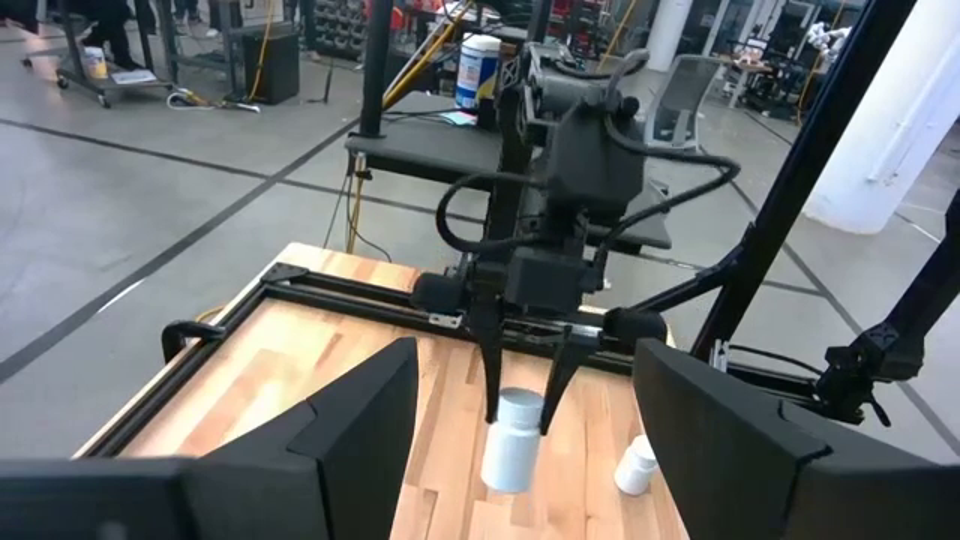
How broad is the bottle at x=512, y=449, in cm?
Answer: 3.6 cm.
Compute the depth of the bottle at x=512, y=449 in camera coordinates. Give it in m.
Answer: 0.354 m.
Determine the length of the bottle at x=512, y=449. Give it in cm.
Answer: 7.7 cm.
